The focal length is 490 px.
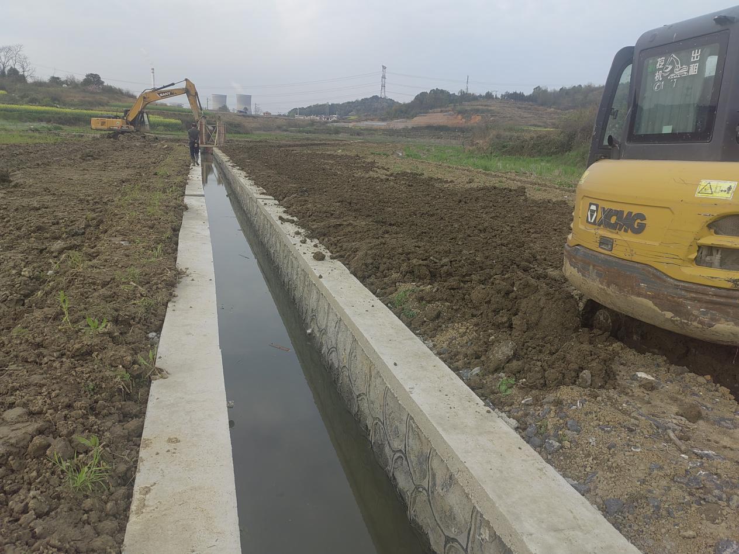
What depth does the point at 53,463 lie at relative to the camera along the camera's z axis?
256 centimetres

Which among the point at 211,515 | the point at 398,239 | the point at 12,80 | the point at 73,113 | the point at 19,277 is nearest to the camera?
the point at 211,515

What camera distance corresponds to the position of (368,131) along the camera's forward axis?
56.8 m

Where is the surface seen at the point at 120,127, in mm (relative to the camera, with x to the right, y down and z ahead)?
(-14500, -8707, 28594)

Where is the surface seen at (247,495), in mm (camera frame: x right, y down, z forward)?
(-855, 1536, 3441)

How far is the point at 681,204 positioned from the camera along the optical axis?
2871mm

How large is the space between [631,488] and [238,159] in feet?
63.8

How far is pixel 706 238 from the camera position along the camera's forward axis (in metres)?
2.79

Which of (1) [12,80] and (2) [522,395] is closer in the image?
(2) [522,395]

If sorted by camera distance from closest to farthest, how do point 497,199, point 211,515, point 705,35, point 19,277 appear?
point 211,515 → point 705,35 → point 19,277 → point 497,199

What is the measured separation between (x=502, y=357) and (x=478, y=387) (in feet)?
1.12

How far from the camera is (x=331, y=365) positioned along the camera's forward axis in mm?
5074

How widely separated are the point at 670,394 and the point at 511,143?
27.9m

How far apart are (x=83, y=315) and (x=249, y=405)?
63.8 inches

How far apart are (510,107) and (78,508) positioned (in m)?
72.6

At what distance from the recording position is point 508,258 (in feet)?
20.2

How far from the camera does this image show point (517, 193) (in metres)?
12.4

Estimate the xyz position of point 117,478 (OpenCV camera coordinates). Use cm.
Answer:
(-136, 109, 266)

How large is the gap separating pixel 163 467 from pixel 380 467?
1.67m

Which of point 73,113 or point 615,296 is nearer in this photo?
point 615,296

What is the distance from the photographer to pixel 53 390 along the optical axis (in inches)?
123

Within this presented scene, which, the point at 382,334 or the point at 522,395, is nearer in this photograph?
the point at 522,395

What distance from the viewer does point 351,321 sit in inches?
175
